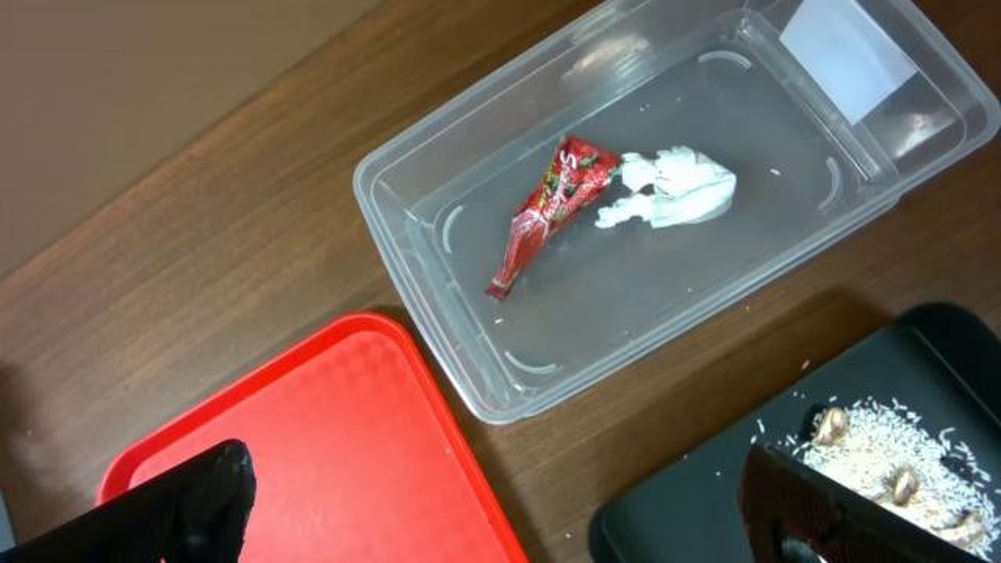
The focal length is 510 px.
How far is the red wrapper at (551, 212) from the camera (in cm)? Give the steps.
Physical span ≈ 13.3 cm
Edge pixels: (497, 298), (595, 145)
Span in the image = √((595 − 497)² + (298 − 145)²) = 182 px
Depth = focal length × physical span ÷ span in the image = 510 × 13.3 ÷ 182 = 37.3 cm
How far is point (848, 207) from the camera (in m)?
0.351
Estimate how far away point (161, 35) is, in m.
0.380
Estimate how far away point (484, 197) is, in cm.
40.4
